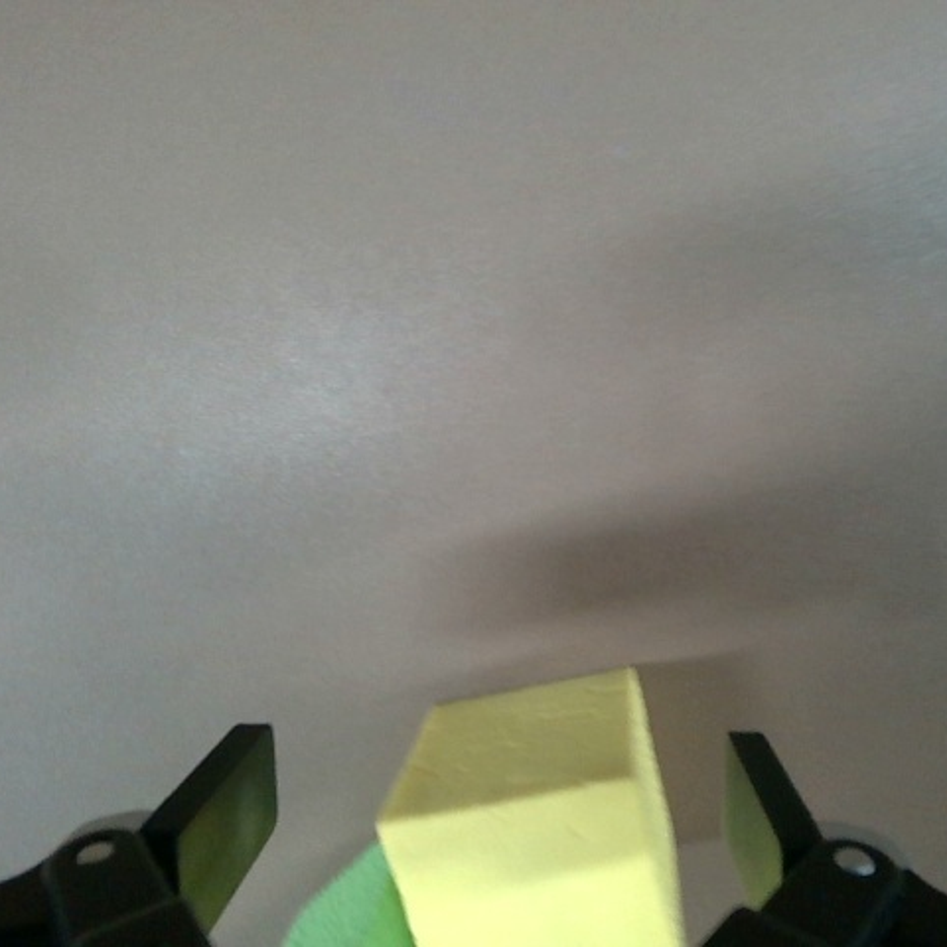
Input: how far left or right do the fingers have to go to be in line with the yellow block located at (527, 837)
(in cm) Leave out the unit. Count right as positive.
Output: 0.5
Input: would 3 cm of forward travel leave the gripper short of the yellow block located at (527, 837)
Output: no
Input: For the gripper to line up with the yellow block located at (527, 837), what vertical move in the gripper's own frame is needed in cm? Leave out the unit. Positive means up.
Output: -2.2
